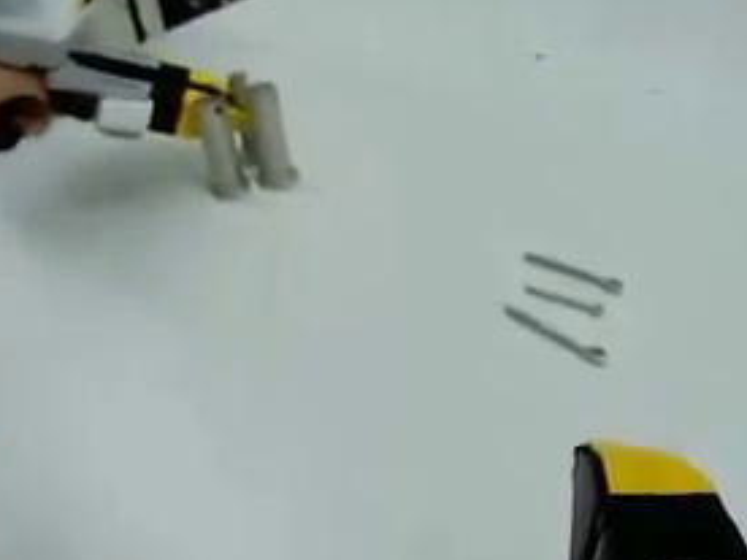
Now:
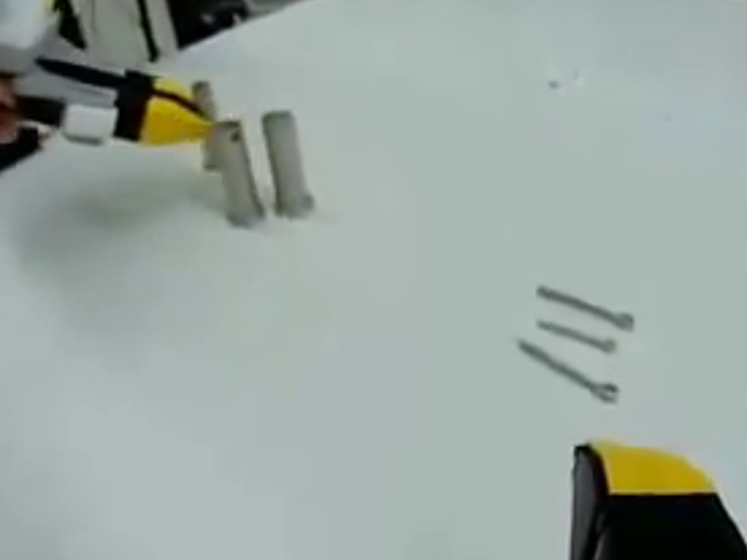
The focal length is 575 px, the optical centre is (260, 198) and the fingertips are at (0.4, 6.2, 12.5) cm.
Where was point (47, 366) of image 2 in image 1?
[41, 347]
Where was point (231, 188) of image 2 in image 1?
[214, 160]
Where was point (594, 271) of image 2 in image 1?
[580, 239]
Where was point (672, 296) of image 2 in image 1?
[659, 267]
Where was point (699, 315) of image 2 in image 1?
[688, 282]
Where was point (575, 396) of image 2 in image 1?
[562, 361]
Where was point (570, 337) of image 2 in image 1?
[557, 302]
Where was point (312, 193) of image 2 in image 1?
[296, 165]
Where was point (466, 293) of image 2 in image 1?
[452, 261]
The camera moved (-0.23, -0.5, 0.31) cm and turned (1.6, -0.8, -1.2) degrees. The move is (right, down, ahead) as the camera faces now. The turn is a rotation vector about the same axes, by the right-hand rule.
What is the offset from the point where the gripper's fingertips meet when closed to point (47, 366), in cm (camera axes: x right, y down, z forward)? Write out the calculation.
Same point in image 1: (41, 347)
Lens distortion: too large to triangulate
Estimated depth ≈ 27.9 cm
Right of the camera ≈ -11.2 cm
Down from the camera ≈ 8.9 cm
Offset = (right, down, depth) - fingertips = (-11.2, 8.9, 27.9) - (0.4, 6.2, 12.5) = (-11.6, 2.7, 15.4) cm
Between the fingers? no
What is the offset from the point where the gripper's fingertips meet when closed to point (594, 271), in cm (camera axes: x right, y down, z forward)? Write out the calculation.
Same point in image 1: (580, 239)
Lens distortion: too large to triangulate
Estimated depth ≈ 26.1 cm
Right of the camera ≈ 17.3 cm
Down from the camera ≈ 3.8 cm
Offset = (right, down, depth) - fingertips = (17.3, 3.8, 26.1) - (0.4, 6.2, 12.5) = (16.9, -2.4, 13.6) cm
Between the fingers? no
